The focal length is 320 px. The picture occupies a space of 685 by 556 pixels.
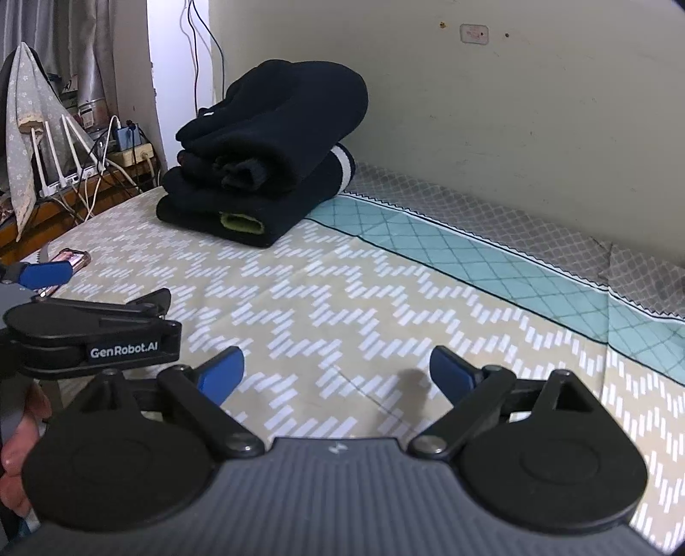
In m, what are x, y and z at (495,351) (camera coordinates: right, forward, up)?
(0.102, 0.196, -0.044)

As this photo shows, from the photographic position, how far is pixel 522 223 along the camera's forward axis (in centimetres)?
30.1

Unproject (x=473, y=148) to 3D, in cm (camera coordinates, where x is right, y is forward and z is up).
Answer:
(14.2, 30.7, 15.2)

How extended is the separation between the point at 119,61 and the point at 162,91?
32.6cm

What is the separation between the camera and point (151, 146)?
0.540m

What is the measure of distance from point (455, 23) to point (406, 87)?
10.5cm

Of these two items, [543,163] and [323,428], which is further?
[543,163]

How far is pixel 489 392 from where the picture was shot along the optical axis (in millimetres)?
79

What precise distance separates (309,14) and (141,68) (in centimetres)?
39.6

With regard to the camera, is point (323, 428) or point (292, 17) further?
point (292, 17)

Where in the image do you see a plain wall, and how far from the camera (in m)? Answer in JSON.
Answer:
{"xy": [513, 128], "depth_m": 0.263}

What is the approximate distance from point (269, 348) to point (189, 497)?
0.526 feet

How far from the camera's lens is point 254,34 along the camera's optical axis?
40.8 cm

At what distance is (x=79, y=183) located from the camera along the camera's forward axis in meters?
0.483

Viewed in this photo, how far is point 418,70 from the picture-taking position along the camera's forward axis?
0.973 ft

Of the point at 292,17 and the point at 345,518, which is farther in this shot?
the point at 292,17

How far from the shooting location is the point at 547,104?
22.5cm

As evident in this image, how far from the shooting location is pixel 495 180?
1.009ft
